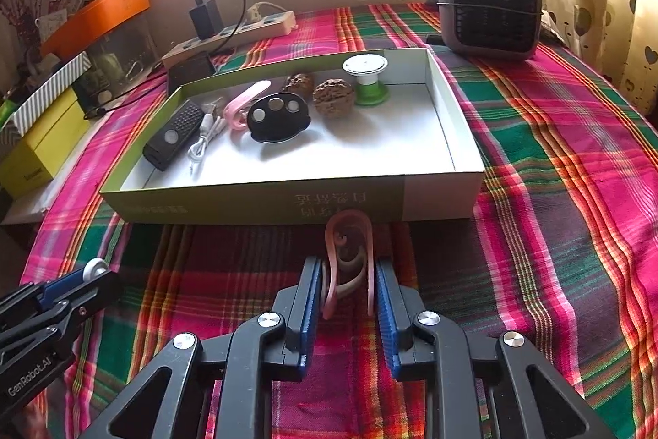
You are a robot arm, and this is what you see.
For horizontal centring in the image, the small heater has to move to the left.
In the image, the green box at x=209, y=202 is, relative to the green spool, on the left.
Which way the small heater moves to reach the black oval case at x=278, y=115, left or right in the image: left.
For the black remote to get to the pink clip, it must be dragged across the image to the right.
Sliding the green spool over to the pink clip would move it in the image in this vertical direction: down.
